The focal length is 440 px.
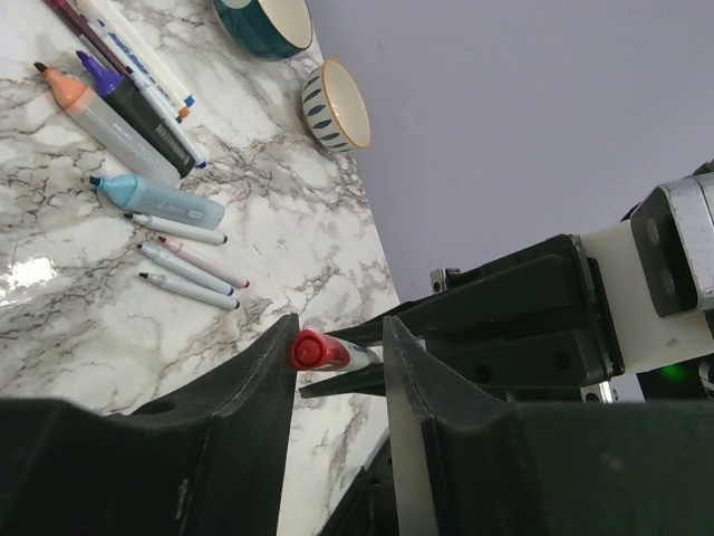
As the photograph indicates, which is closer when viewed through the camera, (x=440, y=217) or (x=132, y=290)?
(x=132, y=290)

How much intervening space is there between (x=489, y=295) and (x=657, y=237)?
6.4 centimetres

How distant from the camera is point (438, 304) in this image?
7.66 inches

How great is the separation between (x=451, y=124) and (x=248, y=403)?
2.034ft

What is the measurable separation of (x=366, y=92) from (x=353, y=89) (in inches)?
4.43

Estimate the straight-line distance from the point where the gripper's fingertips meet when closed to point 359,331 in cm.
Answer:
5.3

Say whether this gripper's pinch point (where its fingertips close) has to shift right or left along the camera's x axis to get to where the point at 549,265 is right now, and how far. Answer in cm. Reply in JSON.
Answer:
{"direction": "right", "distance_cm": 8.2}

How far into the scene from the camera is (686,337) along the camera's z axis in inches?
6.20

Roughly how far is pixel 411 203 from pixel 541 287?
51.7cm

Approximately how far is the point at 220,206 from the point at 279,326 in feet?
0.777

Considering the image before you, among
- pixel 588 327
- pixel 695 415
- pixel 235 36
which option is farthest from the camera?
pixel 235 36

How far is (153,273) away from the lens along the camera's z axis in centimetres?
29.9

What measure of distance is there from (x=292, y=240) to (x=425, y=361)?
370mm

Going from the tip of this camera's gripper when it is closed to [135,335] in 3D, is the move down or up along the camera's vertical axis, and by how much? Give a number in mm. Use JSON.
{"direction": "down", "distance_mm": 21}

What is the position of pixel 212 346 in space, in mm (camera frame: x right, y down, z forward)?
(-111, 55, 330)

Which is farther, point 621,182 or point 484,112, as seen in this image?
point 484,112

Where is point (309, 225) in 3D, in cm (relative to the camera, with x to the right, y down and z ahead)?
(-5.7, -5.5, 49.6)

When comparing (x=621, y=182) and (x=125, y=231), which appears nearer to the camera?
(x=125, y=231)

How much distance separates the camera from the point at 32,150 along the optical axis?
246 mm

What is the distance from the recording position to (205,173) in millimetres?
365

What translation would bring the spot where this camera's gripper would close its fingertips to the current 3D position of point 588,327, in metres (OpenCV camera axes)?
(0.095, 0.002, 0.020)

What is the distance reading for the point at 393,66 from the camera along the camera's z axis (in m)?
0.648

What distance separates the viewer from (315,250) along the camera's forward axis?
0.493m

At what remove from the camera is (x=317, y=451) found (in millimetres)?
412

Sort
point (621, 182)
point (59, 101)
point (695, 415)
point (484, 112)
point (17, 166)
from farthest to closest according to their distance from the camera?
point (484, 112) → point (621, 182) → point (59, 101) → point (17, 166) → point (695, 415)

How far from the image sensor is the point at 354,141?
0.530 metres

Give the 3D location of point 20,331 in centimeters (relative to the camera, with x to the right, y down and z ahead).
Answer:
(-17.3, 2.9, 22.0)
